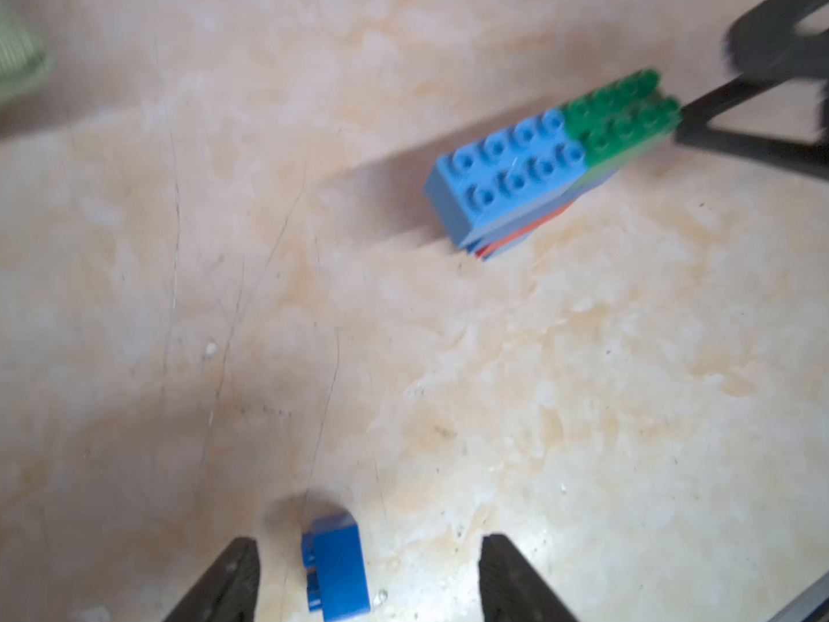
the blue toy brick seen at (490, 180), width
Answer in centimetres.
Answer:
Approx. 3.3 cm
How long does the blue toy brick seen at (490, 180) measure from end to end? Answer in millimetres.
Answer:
Approx. 65 mm
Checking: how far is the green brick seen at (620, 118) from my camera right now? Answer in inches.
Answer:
Approx. 6.9 in
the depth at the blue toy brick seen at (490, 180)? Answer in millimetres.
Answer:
Approx. 160 mm
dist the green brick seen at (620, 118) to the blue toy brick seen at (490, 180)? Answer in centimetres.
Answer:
Approx. 7.4 cm
